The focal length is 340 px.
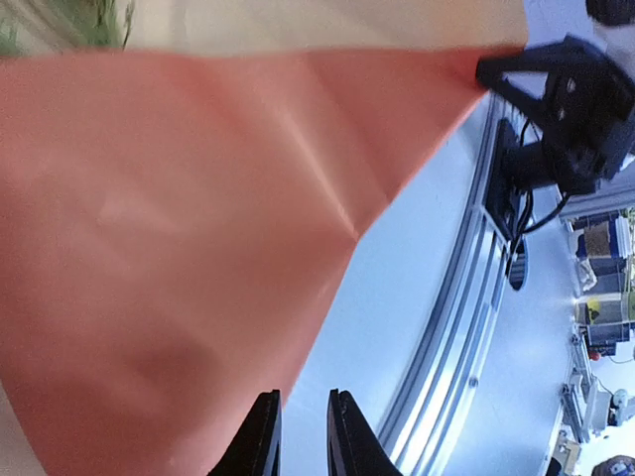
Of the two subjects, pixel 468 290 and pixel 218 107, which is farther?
pixel 468 290

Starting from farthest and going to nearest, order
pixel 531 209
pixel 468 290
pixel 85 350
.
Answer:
pixel 531 209 → pixel 468 290 → pixel 85 350

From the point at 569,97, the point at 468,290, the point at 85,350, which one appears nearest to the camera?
the point at 85,350

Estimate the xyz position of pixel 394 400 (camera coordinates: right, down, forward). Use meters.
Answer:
(0.068, 0.134, 0.242)

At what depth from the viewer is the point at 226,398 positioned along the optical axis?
169 millimetres

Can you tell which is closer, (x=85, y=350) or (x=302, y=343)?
(x=85, y=350)

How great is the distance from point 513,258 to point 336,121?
29.0 centimetres

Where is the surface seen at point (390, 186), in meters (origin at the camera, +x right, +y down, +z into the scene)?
(0.058, -0.032, 0.233)

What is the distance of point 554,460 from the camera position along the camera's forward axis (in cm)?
52.3

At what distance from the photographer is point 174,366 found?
15.6 centimetres

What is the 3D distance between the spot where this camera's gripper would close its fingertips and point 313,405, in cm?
12.2

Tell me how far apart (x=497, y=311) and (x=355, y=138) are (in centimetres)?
25.3

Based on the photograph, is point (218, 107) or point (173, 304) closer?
point (173, 304)

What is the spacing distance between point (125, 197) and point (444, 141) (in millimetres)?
200

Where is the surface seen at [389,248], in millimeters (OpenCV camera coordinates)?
(63, 13, 260)

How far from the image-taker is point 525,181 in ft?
1.216

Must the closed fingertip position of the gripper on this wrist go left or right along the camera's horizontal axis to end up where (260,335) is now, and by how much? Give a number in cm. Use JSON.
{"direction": "left", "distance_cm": 2.8}

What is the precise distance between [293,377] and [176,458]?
0.087 metres

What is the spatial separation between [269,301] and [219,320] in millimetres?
32

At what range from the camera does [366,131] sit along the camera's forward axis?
22.0 cm

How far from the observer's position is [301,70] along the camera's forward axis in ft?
0.703

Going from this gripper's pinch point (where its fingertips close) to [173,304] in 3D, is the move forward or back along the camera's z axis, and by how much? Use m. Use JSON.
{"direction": "forward", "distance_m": 0.068}

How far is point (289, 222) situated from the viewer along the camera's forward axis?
0.690ft

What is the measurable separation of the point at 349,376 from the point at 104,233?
179 mm

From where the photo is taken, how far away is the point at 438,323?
0.916 feet

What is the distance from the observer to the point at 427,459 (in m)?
0.237

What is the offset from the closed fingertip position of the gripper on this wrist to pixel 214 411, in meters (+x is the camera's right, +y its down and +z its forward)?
(-0.052, 0.047, 0.070)
